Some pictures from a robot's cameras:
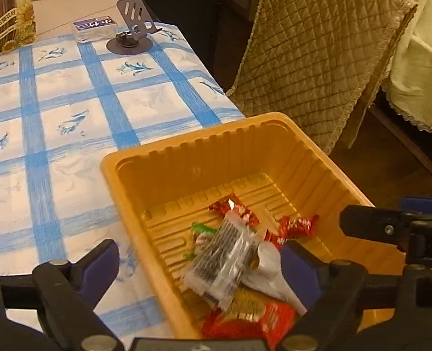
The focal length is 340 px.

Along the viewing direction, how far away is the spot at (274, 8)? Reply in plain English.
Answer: The depth at the spot at (274, 8) is 0.856 meters.
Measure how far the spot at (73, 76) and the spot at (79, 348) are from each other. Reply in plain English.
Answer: From the spot at (73, 76) to the spot at (79, 348) it is 0.536 meters.
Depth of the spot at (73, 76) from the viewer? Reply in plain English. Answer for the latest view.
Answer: Along the camera's viewing axis, the spot at (73, 76) is 0.512 meters out.
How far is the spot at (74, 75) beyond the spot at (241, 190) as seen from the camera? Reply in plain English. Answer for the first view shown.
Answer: The range offset of the spot at (74, 75) beyond the spot at (241, 190) is 0.124 meters.
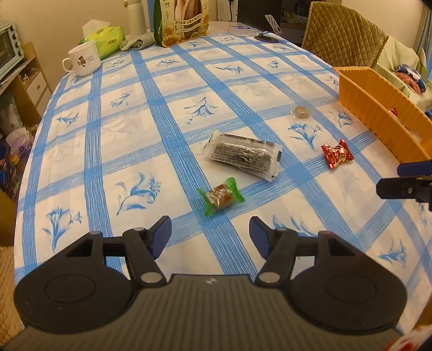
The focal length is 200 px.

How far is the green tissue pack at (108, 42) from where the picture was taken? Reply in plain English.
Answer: The distance from the camera to the green tissue pack at (108, 42) is 0.483 meters.
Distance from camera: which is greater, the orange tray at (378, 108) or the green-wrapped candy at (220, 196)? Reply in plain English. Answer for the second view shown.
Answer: Between the orange tray at (378, 108) and the green-wrapped candy at (220, 196), the object deeper in the scene is the orange tray.
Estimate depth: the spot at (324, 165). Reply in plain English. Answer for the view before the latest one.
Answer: The camera is separated from the spot at (324, 165) by 0.341 meters.
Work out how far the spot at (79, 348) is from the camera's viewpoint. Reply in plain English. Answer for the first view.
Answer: The distance between the lens and the spot at (79, 348) is 0.057 meters.
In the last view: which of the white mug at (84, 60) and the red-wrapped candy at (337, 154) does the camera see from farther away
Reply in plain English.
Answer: Of the pair the white mug at (84, 60) and the red-wrapped candy at (337, 154), the one farther out is the white mug.
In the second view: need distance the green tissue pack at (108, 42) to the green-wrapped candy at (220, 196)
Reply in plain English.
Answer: Straight-line distance, the green tissue pack at (108, 42) to the green-wrapped candy at (220, 196): 0.618 meters.
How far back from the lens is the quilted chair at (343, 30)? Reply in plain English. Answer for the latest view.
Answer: The quilted chair at (343, 30) sits 0.616 meters from the camera.
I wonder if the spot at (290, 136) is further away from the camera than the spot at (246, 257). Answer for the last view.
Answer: yes
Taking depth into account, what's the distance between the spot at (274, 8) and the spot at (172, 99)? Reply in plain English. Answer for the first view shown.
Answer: Straight-line distance, the spot at (274, 8) to the spot at (172, 99): 0.549 meters.
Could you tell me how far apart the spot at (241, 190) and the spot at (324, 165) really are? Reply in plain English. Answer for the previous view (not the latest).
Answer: The real-world distance between the spot at (241, 190) and the spot at (324, 165) is approximately 0.099 meters.
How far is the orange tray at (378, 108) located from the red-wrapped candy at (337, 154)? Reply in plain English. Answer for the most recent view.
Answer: The actual distance between the orange tray at (378, 108) and the red-wrapped candy at (337, 154) is close to 0.144 meters.
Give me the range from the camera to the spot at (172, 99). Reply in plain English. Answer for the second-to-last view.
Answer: The camera's distance to the spot at (172, 99) comes out to 0.494 meters.
